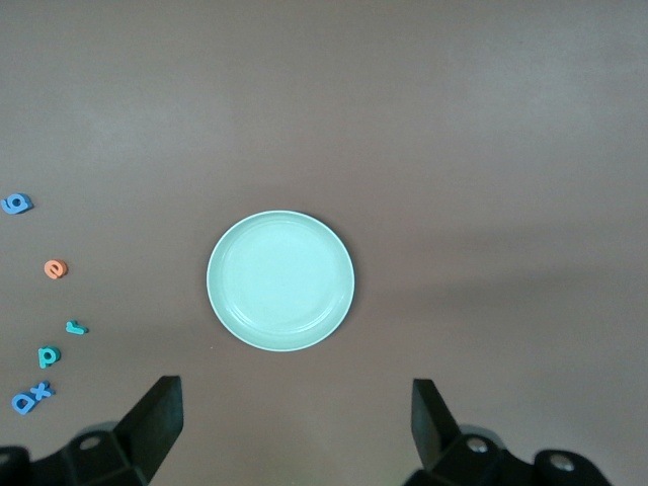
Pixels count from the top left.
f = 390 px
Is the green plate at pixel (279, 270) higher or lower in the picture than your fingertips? higher
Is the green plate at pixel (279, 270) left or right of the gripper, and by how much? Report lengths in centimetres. left by 5.0 centimetres
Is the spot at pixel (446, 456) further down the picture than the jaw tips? yes
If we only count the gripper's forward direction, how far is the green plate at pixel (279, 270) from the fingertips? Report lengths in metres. about 0.383 metres
